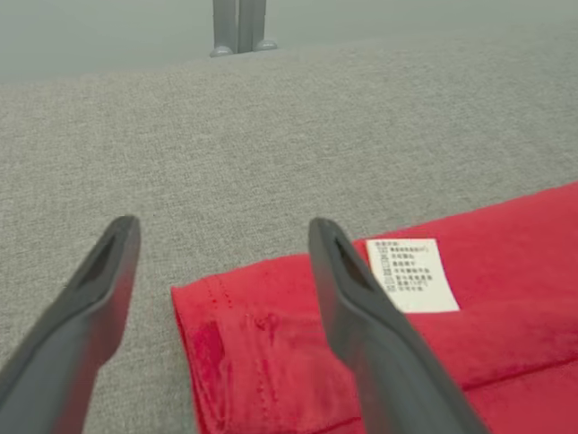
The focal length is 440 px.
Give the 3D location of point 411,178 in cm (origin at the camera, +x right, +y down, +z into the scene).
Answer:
(5.8, -1.9, 22.6)

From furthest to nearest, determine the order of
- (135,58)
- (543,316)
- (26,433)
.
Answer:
(135,58)
(543,316)
(26,433)

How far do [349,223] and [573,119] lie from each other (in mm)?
169

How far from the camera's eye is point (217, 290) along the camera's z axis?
5.99 inches

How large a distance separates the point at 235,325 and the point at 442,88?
0.745 feet

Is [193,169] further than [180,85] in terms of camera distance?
No

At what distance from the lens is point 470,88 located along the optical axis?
300 millimetres

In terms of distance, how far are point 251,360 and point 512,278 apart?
0.106 m

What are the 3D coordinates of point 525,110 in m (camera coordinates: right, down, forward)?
(0.138, -0.063, 0.284)

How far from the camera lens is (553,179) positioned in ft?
0.774

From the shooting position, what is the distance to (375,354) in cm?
7.5

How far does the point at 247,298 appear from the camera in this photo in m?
0.150

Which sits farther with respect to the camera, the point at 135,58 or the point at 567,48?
the point at 135,58

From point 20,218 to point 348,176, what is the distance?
0.158 meters

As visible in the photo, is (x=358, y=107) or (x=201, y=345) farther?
(x=358, y=107)

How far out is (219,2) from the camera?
0.584m

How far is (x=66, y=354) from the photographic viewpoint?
0.066 meters

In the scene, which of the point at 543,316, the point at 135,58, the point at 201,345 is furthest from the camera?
the point at 135,58

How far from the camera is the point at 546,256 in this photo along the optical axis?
0.188 m

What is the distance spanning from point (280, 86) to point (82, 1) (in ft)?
1.260

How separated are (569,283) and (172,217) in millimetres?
158

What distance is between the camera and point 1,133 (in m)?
0.232

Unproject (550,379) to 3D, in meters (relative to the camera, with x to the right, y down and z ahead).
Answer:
(0.085, 0.053, 0.159)
